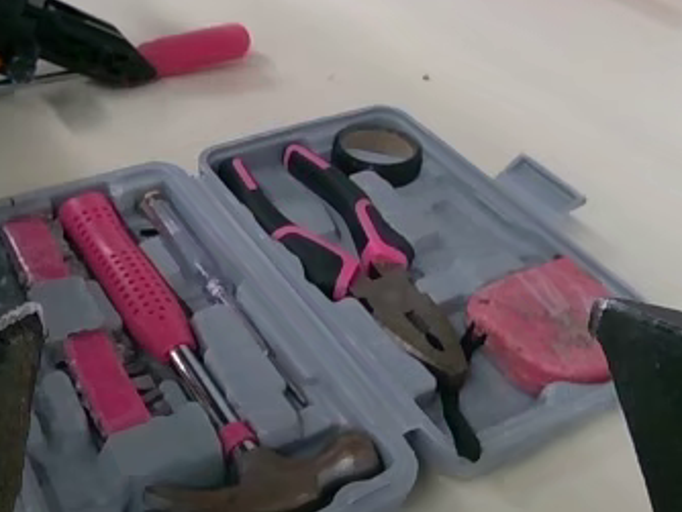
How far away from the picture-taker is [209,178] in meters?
0.354

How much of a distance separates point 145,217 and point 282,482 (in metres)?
0.155

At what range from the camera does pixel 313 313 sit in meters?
0.299

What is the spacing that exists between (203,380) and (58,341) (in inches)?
2.13

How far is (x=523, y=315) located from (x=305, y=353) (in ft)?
0.281

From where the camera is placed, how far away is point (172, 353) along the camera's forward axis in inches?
10.95

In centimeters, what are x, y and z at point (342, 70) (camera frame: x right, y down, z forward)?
(-0.1, -11.5, 50.4)

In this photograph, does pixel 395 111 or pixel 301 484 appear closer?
pixel 301 484

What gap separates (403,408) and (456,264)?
3.38 inches

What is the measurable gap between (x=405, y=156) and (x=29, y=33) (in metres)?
0.204

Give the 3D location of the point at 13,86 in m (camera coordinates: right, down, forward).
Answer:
(-0.187, -0.097, 0.439)

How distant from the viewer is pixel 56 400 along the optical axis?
10.03 inches

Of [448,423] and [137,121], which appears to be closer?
[448,423]

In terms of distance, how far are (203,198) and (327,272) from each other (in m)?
0.067

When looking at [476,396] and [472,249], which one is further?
[472,249]

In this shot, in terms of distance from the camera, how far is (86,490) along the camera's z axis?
0.780 feet

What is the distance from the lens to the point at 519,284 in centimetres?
32.3

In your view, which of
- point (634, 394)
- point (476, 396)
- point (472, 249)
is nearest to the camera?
point (634, 394)

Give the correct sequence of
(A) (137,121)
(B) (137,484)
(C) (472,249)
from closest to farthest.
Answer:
(B) (137,484) < (C) (472,249) < (A) (137,121)

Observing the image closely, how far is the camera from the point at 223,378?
27.2cm

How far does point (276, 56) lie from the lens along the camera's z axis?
510 mm

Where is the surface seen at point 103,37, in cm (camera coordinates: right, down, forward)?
(-13.1, -12.0, 42.8)

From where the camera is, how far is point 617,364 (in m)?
0.103
